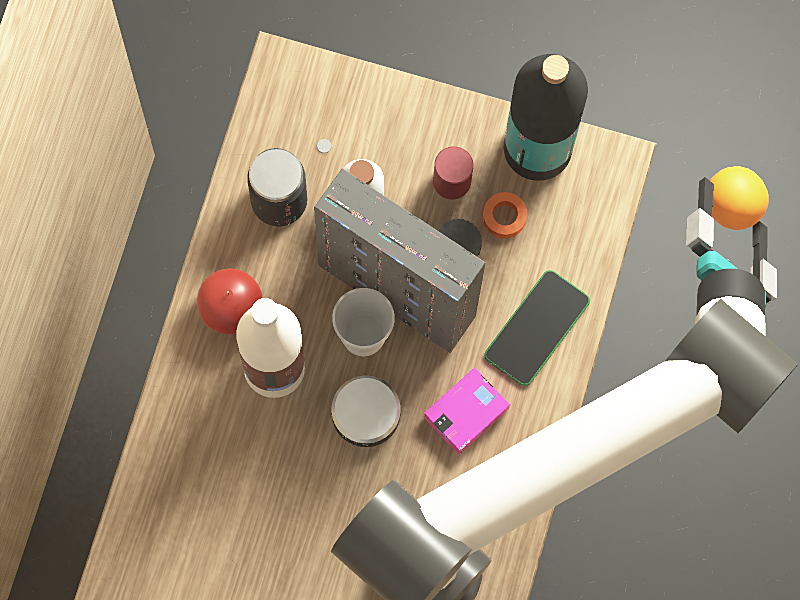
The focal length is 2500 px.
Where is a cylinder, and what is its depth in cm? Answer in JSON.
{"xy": [453, 172], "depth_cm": 311.1}
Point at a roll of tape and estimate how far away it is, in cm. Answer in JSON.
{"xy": [510, 202], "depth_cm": 315.9}
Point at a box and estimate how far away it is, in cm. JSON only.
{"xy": [398, 259], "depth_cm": 288.0}
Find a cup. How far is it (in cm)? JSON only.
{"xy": [363, 320], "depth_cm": 313.4}
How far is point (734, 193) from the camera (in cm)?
284.9
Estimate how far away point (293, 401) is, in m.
3.11
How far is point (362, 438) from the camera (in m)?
3.07
